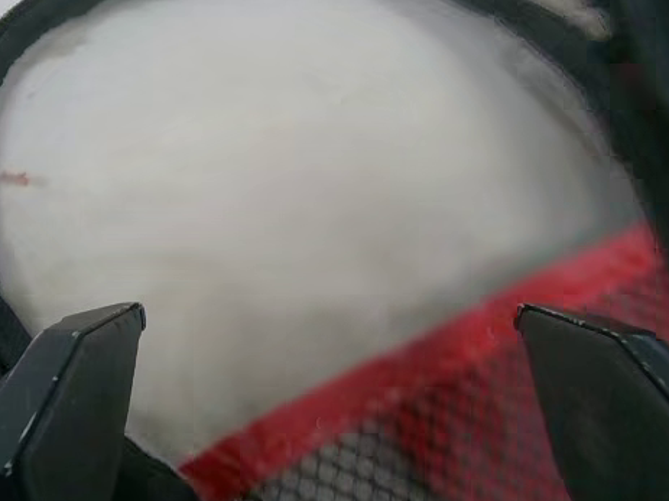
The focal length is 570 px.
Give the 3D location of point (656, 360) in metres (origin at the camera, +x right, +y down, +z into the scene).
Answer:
(0.040, 0.014, 0.073)

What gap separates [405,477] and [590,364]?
47 millimetres

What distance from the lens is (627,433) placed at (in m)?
0.07

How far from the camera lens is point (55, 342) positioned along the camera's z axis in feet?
0.23

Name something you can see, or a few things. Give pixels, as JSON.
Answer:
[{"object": "red mesh", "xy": [431, 461]}]

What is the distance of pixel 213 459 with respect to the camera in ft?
0.33

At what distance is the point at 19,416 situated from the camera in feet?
0.19

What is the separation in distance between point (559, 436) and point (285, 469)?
0.05m

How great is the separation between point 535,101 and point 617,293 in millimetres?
77

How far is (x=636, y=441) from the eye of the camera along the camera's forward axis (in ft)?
0.23

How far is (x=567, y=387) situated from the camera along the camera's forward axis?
8.9 cm

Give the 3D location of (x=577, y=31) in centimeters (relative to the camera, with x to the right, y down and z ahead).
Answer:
(7.2, -6.5, 17.7)

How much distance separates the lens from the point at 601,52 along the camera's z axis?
0.17 metres

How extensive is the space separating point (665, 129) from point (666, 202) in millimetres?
20

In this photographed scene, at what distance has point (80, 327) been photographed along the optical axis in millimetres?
75
